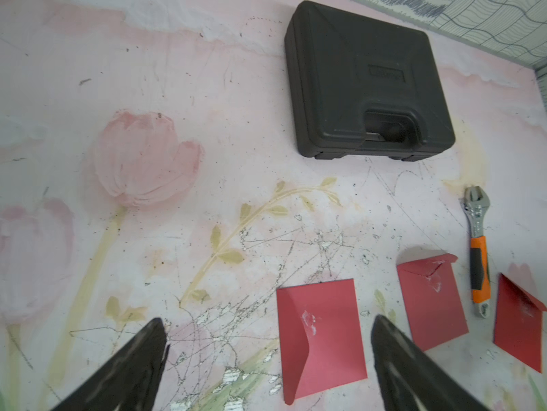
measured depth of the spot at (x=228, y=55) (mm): 313
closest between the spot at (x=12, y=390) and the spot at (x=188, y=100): spot at (x=12, y=390)
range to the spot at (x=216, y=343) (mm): 243
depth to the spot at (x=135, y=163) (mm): 249
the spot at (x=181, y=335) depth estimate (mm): 234
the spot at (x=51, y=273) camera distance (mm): 209
